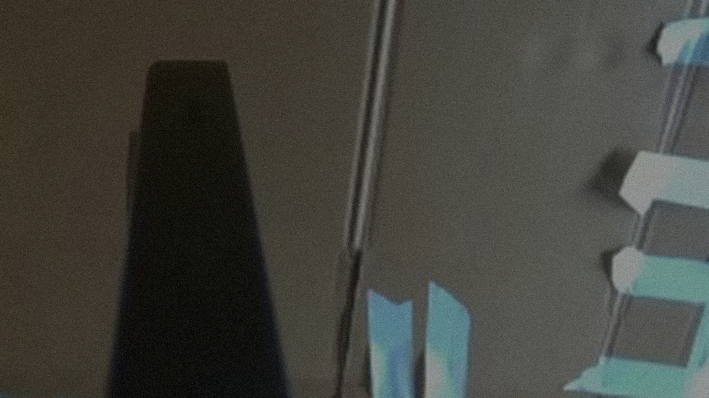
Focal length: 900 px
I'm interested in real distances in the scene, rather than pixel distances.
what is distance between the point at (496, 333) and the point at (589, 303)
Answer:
10.8 centimetres
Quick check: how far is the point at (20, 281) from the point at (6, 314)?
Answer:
4.7 centimetres
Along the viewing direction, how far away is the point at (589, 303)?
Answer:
107.1 centimetres
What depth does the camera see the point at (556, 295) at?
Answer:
106.1 centimetres
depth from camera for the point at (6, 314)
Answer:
98.3 centimetres
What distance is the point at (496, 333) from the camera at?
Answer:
106.9 centimetres
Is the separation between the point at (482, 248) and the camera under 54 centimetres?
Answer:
nope
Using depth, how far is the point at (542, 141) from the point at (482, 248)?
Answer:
13.0 centimetres
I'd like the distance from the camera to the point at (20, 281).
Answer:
97.2 centimetres
